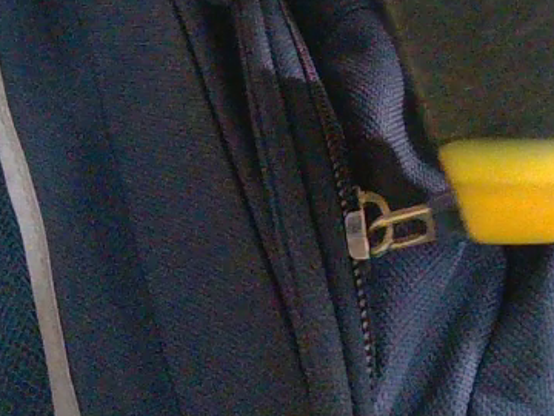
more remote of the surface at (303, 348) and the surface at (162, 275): the surface at (162, 275)
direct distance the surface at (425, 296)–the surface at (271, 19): 0.06m
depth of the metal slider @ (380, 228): 0.11m
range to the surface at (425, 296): 0.11m
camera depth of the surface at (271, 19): 0.12m
